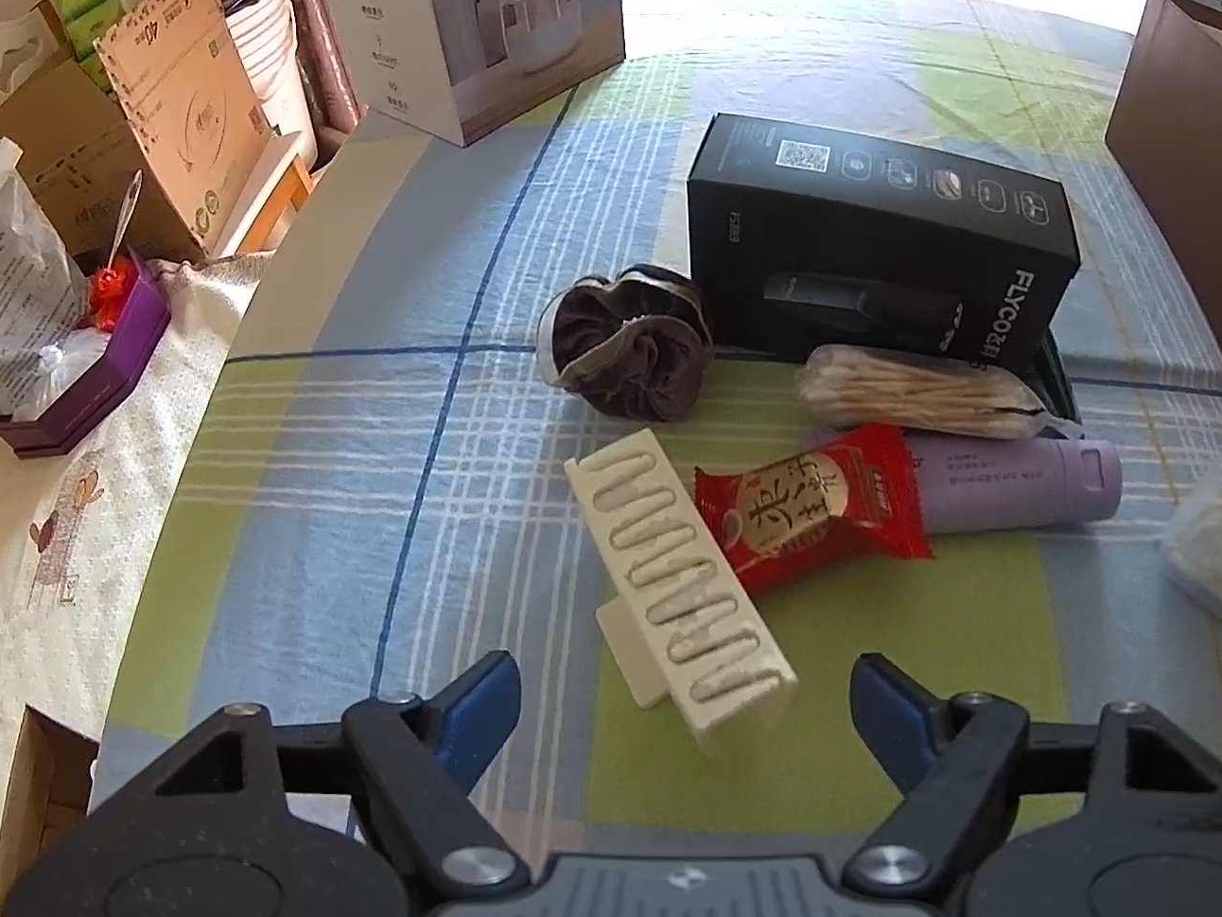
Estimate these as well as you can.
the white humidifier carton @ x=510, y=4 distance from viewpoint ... 30.2 centimetres
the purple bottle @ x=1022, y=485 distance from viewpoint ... 21.1 centimetres
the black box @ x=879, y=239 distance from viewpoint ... 20.5 centimetres
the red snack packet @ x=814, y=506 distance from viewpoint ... 20.1 centimetres
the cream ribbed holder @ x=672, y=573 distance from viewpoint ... 17.7 centimetres
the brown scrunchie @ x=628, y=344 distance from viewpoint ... 21.4 centimetres
